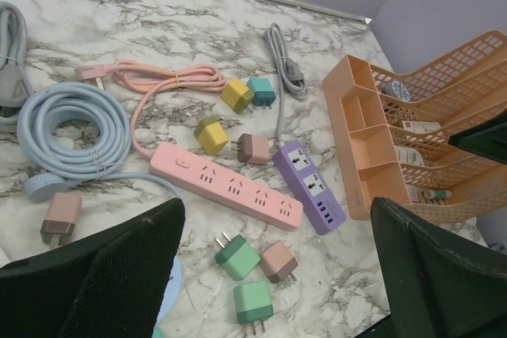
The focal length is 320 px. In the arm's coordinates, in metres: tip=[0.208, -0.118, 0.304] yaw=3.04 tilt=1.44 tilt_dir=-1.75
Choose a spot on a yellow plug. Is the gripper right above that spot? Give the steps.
Yellow plug: pixel (210, 134)
Where the gripper would land: (151, 294)
Gap right in the picture: about 0.030 m
Gap up in the picture: about 0.213 m
Picture right, in the arm's axes = (cos(yaw), sin(yaw)) = (cos(3.04), sin(3.04)) = (-0.995, 0.101)
Picture up, in the arm's axes = (-sin(yaw), cos(yaw)) = (-0.101, -0.995)
Move = gap right * picture right + gap up * picture up = 0.030 * (-0.995, 0.101) + 0.213 * (-0.101, -0.995) = (-0.051, -0.209) m
New position = tip + move = (0.208, -0.118) + (-0.051, -0.209) = (0.157, -0.327) m
Length of the move = sqrt((-0.051)^2 + (-0.209)^2) = 0.215 m
Lined up (within 0.02 m)? 0.215 >= 0.02, so no
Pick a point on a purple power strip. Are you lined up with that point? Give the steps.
Purple power strip: pixel (323, 211)
Where the gripper would land: (151, 294)
Gap right in the picture: about 0.230 m
Gap up in the picture: about 0.139 m
Picture right, in the arm's axes = (cos(yaw), sin(yaw)) = (cos(3.04), sin(3.04)) = (-0.995, 0.101)
Picture up, in the arm's axes = (-sin(yaw), cos(yaw)) = (-0.101, -0.995)
Move = gap right * picture right + gap up * picture up = 0.230 * (-0.995, 0.101) + 0.139 * (-0.101, -0.995) = (-0.243, -0.115) m
New position = tip + move = (0.208, -0.118) + (-0.243, -0.115) = (-0.035, -0.233) m
Length of the move = sqrt((-0.243)^2 + (-0.115)^2) = 0.269 m
Lined up (within 0.02 m)? 0.269 >= 0.02, so no
